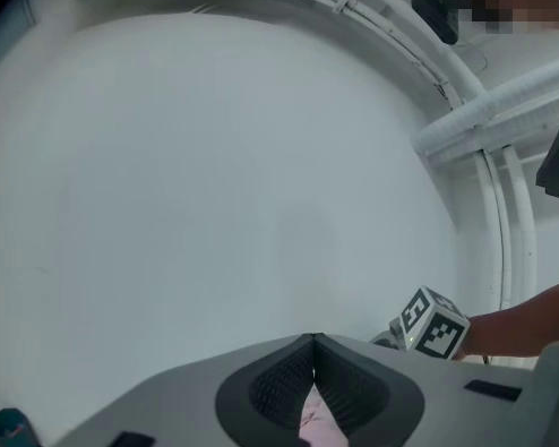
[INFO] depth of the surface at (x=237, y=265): 0.484 metres
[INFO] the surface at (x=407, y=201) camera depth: 0.738 metres
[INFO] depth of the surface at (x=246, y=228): 0.515 metres
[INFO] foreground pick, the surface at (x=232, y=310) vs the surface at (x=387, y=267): the surface at (x=232, y=310)
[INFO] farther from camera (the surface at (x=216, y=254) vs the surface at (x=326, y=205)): the surface at (x=326, y=205)
